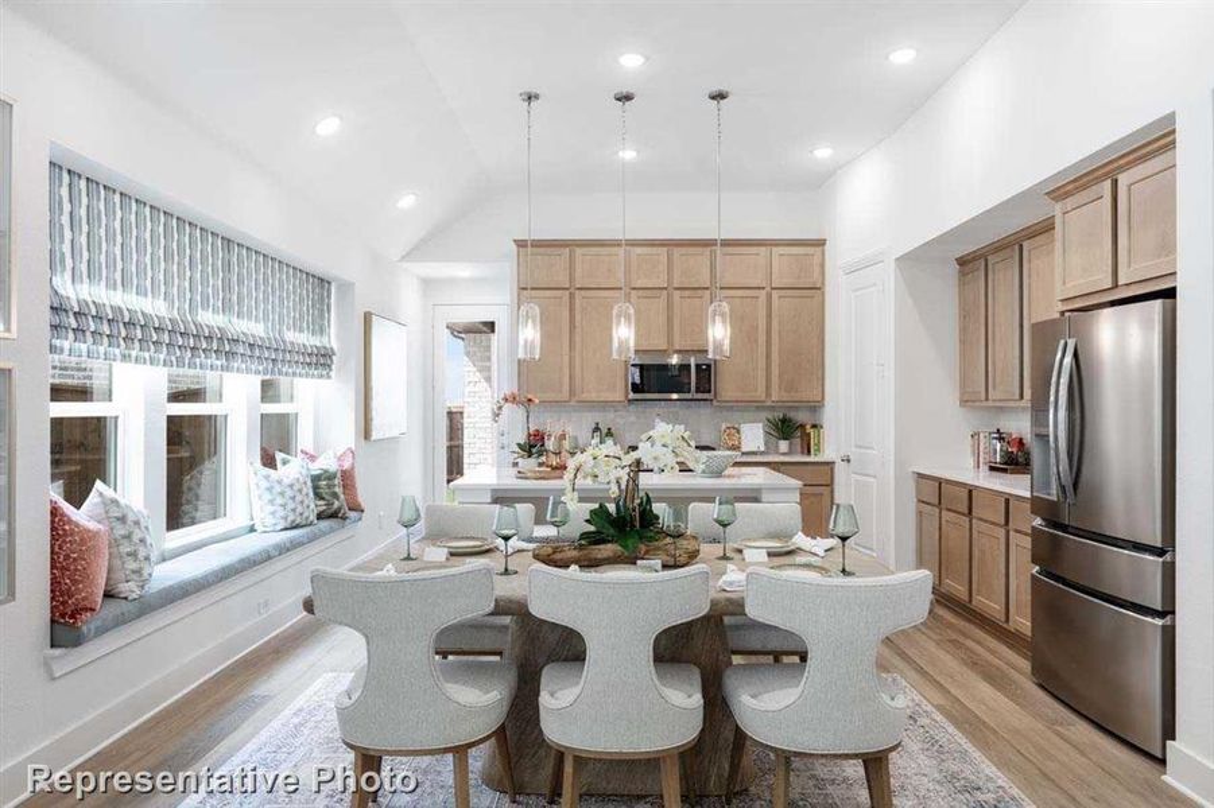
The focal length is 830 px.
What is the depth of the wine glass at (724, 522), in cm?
307.2
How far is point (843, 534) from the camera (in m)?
2.72
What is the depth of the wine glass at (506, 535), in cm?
283.6
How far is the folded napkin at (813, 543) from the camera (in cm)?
323.5
